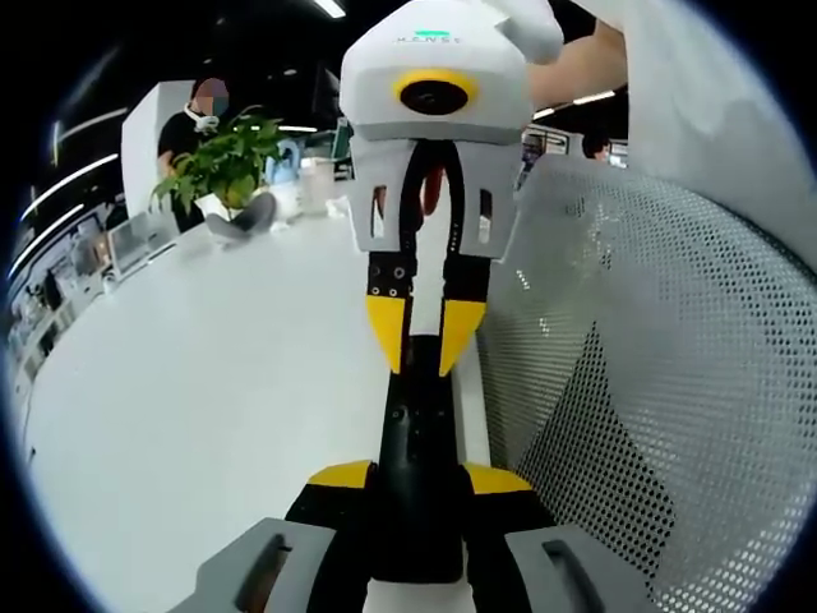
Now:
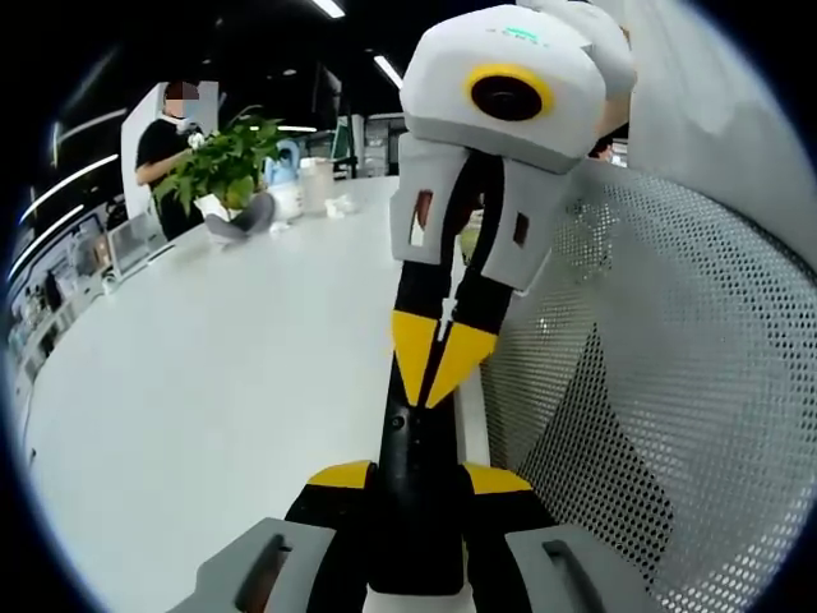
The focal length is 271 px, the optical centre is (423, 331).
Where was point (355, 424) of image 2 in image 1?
[357, 421]
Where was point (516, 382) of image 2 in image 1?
[516, 380]
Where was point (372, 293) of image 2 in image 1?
hidden
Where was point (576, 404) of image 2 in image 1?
[575, 401]
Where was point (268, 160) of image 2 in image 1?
[269, 159]
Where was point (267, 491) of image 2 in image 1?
[269, 487]
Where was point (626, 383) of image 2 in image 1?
[624, 381]
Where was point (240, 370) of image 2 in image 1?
[242, 369]
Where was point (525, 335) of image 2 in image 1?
[524, 334]
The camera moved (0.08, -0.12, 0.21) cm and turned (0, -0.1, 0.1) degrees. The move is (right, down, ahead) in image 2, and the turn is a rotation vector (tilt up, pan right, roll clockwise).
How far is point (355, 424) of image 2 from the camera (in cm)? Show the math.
In image 1: (357, 421)
Lens distortion: small
With the camera's turn undone = (357, 421) rotated by (0, 0.1, -0.1) degrees = (358, 421)
Parallax in x = 358 - 355 = 3 px, too small to triangulate
Estimated depth ≈ 15.0 cm
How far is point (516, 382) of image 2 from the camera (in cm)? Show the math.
In image 1: (516, 380)
Lens distortion: small
With the camera's turn undone = (516, 380) rotated by (0, 0.1, -0.1) degrees = (517, 380)
Parallax in y = 380 - 382 = -2 px, too small to triangulate
Estimated depth ≈ 18.7 cm
